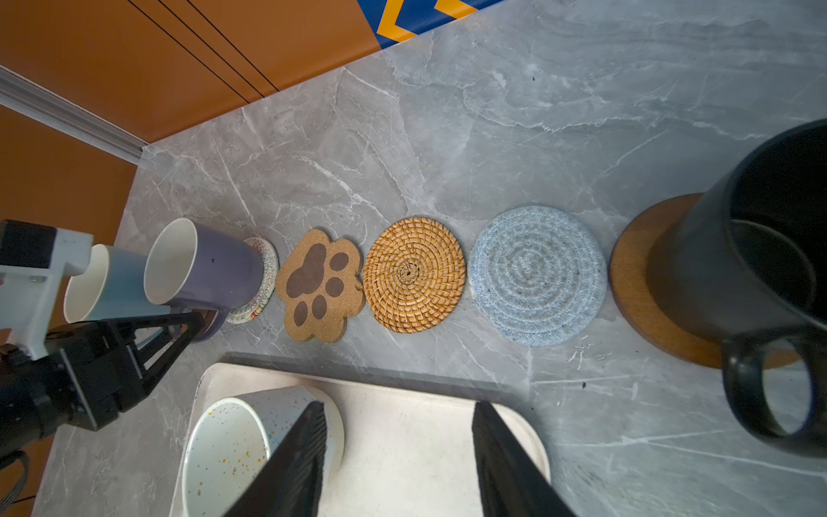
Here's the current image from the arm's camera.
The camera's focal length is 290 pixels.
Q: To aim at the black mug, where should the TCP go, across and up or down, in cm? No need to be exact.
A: 13 to the right; 3 up
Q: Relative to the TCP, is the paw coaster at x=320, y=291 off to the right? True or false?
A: false
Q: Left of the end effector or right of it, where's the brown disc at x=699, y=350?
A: right
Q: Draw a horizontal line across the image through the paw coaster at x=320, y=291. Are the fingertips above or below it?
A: below
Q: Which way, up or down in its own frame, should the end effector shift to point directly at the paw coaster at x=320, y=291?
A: down
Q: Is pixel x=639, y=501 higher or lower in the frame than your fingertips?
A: lower
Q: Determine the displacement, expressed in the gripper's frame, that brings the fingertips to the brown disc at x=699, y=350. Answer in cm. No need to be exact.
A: 19 to the right; 5 down; 7 forward
